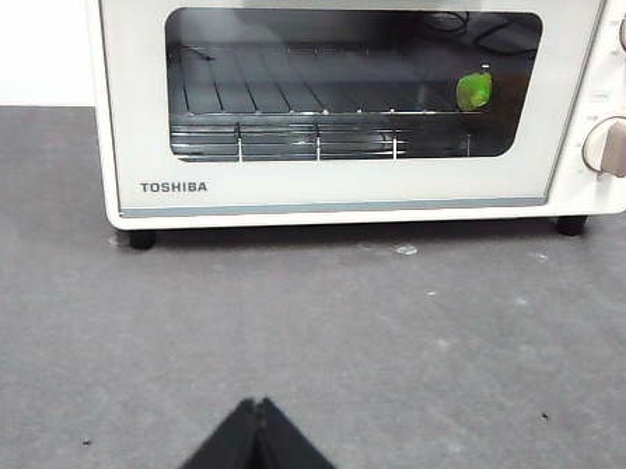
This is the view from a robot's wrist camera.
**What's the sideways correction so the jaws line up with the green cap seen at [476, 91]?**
Right: 5.4 inches.

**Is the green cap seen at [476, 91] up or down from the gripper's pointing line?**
Up.

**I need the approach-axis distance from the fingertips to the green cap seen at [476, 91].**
12.4 inches.

